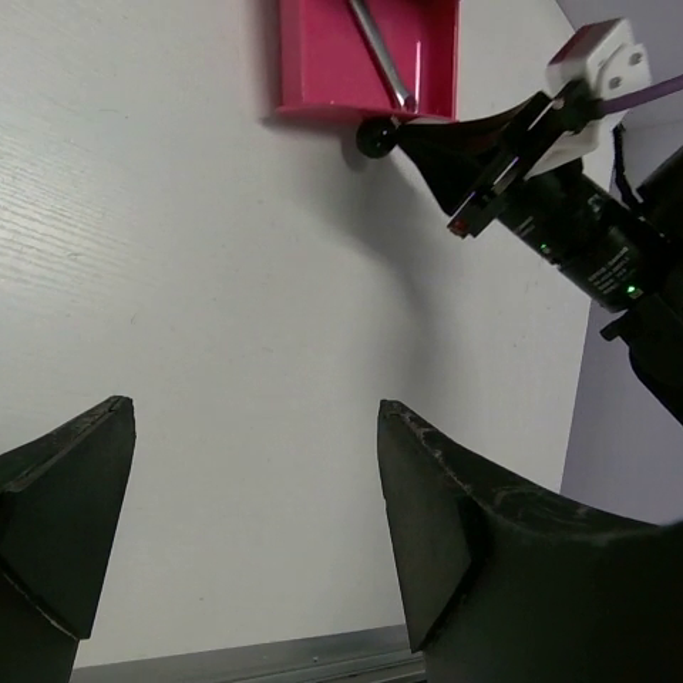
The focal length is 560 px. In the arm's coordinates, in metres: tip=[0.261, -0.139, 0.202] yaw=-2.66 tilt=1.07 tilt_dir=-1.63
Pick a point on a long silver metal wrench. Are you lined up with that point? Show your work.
Long silver metal wrench: pixel (403, 96)
Spot straight below the gripper: (17, 371)
Gap right in the picture: about 0.284 m
Gap up in the picture: about 0.208 m
Picture right, in the arm's axes = (cos(yaw), sin(yaw)) = (cos(-2.66), sin(-2.66)) = (-0.886, -0.463)
Picture up, in the arm's axes = (-sin(yaw), cos(yaw)) = (0.463, -0.886)
Move = gap right * picture right + gap up * picture up = 0.284 * (-0.886, -0.463) + 0.208 * (0.463, -0.886) = (-0.155, -0.316) m
Target = tip + move = (0.261, -0.139) + (-0.155, -0.316) = (0.106, -0.455) m
Length of the move = sqrt((-0.155)^2 + (-0.316)^2) = 0.352 m
Lined up (within 0.02 m)? 0.352 >= 0.02, so no
